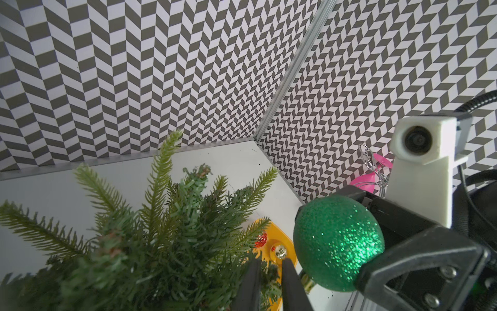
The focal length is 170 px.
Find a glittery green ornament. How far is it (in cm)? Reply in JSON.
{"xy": [339, 240], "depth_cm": 10.0}
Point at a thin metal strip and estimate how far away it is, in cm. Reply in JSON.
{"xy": [318, 24], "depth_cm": 58.5}
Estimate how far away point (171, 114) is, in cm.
49.9
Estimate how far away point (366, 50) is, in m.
0.535
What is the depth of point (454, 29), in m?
0.413
